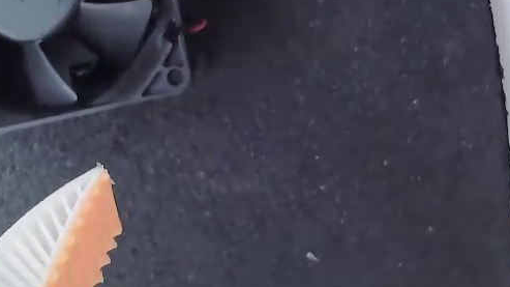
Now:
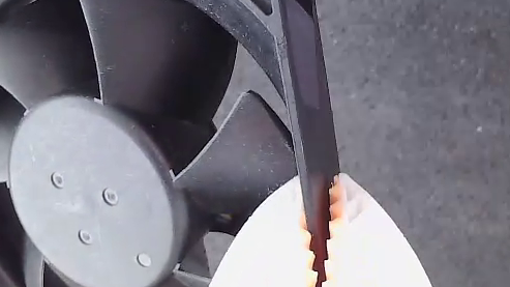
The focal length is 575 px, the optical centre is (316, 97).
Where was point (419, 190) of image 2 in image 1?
[148, 137]
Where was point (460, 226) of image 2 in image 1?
[203, 178]
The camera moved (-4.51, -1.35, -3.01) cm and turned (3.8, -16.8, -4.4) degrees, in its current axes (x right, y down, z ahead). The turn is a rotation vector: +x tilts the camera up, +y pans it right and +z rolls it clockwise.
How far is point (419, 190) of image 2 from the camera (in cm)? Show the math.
Same point in image 1: (148, 137)
Lens distortion: too large to triangulate
Depth: about 23.0 cm
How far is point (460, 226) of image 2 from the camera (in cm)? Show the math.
Same point in image 1: (203, 178)
Lens distortion: too large to triangulate
Depth: about 22.9 cm
